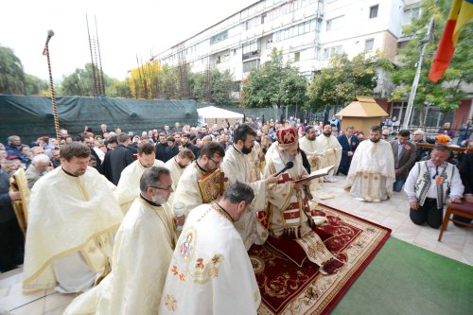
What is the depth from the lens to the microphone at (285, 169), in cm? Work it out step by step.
Edge pixels: (274, 175), (293, 163)
Actual size across the line of sight ≈ 36.5 cm
Size in the image = √((293 - 274)² + (175 - 163)²) = 22 px
Focal length ≈ 220 px
Depth = focal length × actual size / size in the image = 220 × 36.5 / 22 = 365.0 cm
